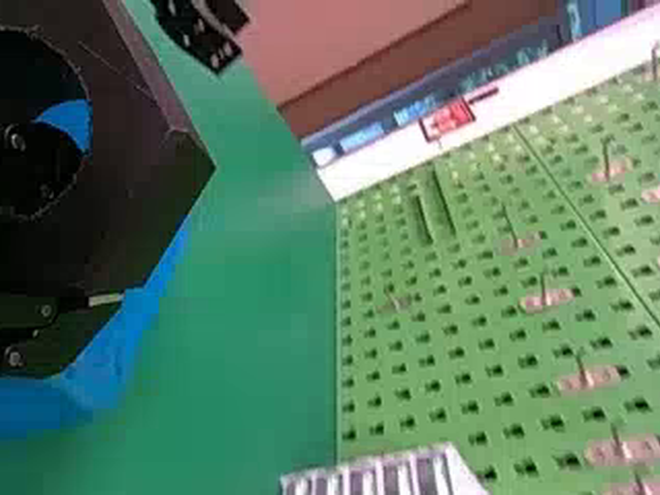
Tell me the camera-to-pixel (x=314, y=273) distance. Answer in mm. 932 millimetres
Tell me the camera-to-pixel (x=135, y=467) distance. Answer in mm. 371 millimetres
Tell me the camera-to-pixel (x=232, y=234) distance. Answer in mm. 677 millimetres
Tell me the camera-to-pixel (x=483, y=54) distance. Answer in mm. 2569 millimetres
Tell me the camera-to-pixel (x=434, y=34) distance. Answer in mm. 2466 millimetres
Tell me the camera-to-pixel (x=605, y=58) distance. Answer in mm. 1255 millimetres
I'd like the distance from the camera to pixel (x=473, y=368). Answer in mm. 718 millimetres
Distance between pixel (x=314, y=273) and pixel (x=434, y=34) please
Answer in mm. 2048 millimetres
